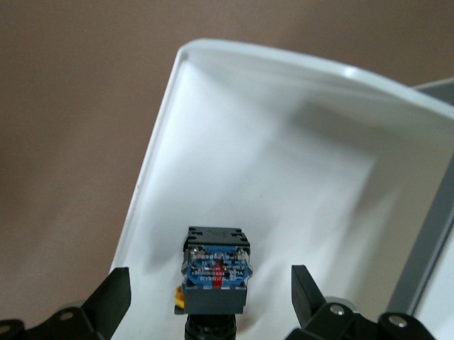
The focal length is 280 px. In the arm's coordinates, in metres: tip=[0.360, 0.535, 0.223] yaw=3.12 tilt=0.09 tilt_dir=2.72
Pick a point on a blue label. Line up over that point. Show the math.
Blue label: at (216, 273)
Going straight down, the gripper lands at: (210, 270)
Error right in the picture: about 0.003 m
Error up in the picture: about 0.009 m
Picture right, in the arm's axes = (cos(yaw), sin(yaw)) = (cos(3.12), sin(3.12)) = (-1.000, 0.022)
Picture up, in the arm's axes = (-sin(yaw), cos(yaw)) = (-0.022, -1.000)
Move = error right * picture right + error up * picture up = 0.003 * (-1.000, 0.022) + 0.009 * (-0.022, -1.000) = (-0.003, -0.009) m
New position = tip + move = (0.360, 0.535) + (-0.003, -0.009) = (0.357, 0.526) m
Distance to move = sqrt((-0.003)^2 + (-0.009)^2) = 0.009 m
Lined up already (within 0.02 m)? 0.009 < 0.02, so yes
